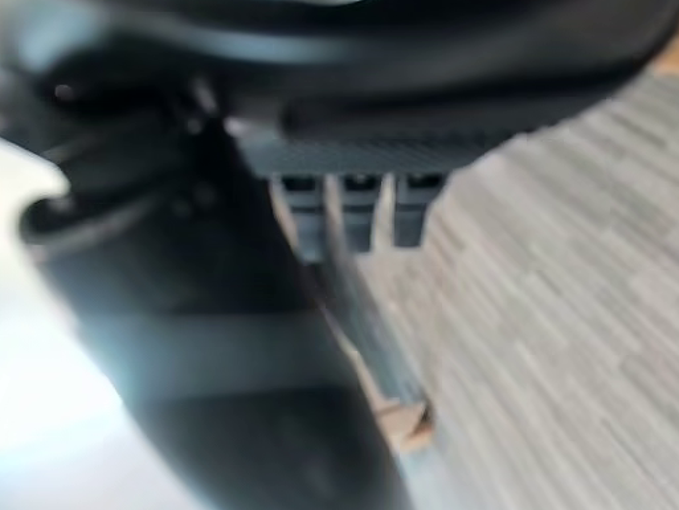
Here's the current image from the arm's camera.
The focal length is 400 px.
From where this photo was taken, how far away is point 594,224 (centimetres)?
Roughly 70.5 centimetres.
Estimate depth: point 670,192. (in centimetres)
I'd say 59.4 centimetres.
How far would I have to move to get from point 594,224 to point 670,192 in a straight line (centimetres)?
Close to 12.8 centimetres.
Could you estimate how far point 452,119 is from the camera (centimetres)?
Somewhere near 6.6 centimetres.
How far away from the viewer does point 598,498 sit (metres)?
The depth is 0.745 metres.
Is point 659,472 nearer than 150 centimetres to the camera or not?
Yes.
